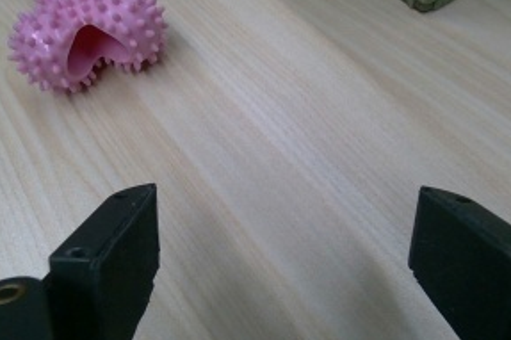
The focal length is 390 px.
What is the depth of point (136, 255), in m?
0.08
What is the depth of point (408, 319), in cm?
11.4
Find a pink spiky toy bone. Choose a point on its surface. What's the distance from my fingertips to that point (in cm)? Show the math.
Where the fingertips would meet: pixel (277, 202), depth ≈ 11.2 cm
Pink spiky toy bone: pixel (93, 24), depth ≈ 14.0 cm
Forward = object depth − fingertip depth = 14.0 − 11.2 = 2.8 cm
Right of the fingertips ≈ -6.4 cm
Down from the fingertips ≈ -6.3 cm
Total distance = √(forward² + right² + down²) = √(2.8² + (-6.4)² + (-6.3)²) = 9.4 cm
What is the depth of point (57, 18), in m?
0.14
